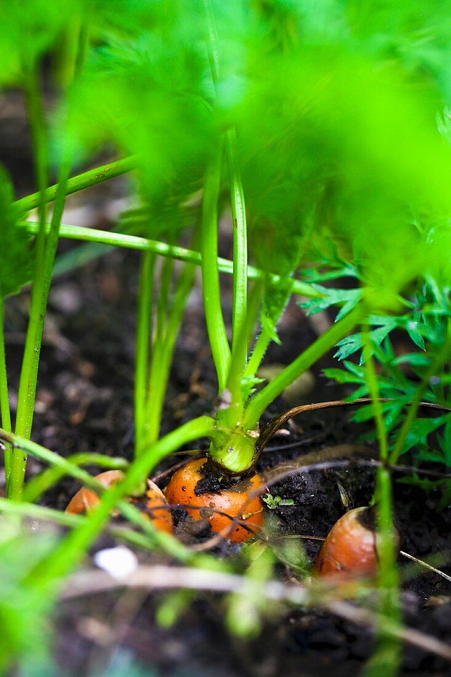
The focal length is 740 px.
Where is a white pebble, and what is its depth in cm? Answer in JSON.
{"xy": [116, 561], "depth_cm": 23.7}
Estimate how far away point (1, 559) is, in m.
0.210
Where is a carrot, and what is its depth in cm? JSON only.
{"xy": [144, 502], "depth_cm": 28.0}
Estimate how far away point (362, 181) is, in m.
0.240
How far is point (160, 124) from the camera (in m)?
0.249
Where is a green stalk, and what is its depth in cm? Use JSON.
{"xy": [40, 305], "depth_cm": 28.4}
